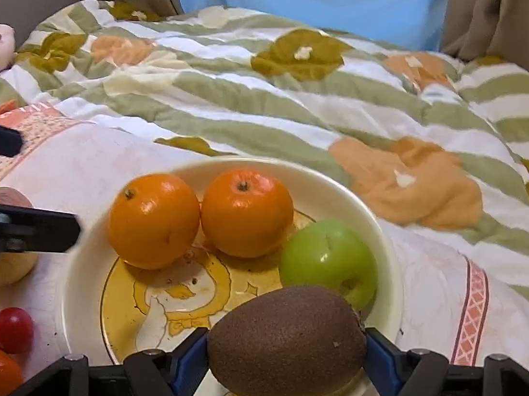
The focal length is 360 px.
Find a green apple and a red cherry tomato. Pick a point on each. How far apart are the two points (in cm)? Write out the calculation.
Green apple: pixel (329, 256), depth ≈ 18.2 cm
Red cherry tomato: pixel (12, 329), depth ≈ 17.5 cm
Offset across the image ≈ 19.9 cm
Depth offset = 18.2 - 17.5 = 0.7 cm
Total distance = √(offset across the image² + depth offset²) = √(19.9² + 0.7²) = 19.9 cm
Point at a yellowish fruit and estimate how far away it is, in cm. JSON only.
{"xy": [8, 269], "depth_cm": 19.9}
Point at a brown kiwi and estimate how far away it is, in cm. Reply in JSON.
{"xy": [288, 343], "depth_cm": 11.8}
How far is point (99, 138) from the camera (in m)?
0.345
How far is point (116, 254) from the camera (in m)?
0.229
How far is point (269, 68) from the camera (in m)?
0.807
